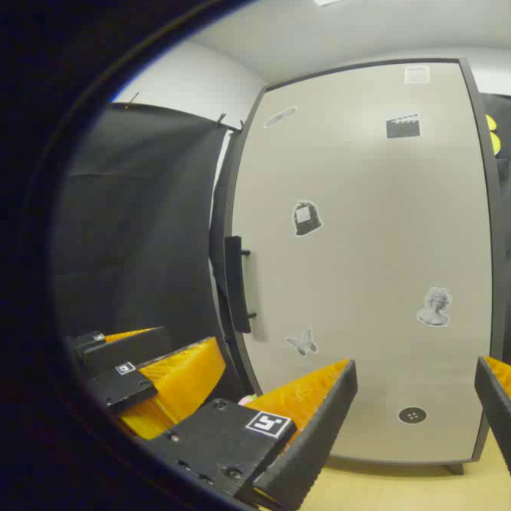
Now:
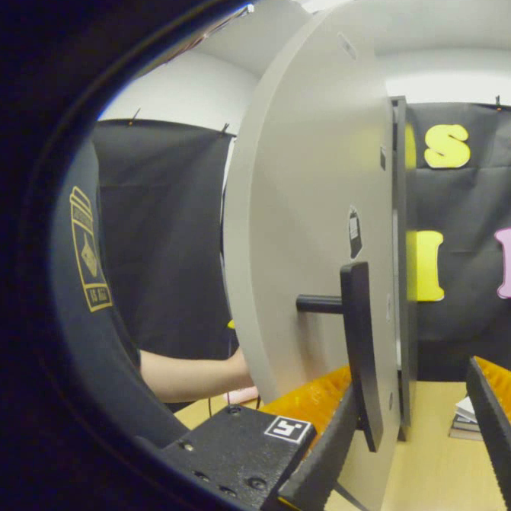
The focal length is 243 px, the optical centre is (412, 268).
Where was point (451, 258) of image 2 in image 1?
hidden
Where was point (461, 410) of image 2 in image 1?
hidden
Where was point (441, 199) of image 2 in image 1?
hidden
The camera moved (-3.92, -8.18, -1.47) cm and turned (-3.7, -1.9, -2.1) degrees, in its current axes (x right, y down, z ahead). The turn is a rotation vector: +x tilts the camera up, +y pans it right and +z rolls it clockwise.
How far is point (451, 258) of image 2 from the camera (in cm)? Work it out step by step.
In image 1: hidden, so can't triangulate
Depth by eye ≈ 86.8 cm
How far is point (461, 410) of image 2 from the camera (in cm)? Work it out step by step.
In image 1: hidden, so can't triangulate
Depth by eye ≈ 52.6 cm
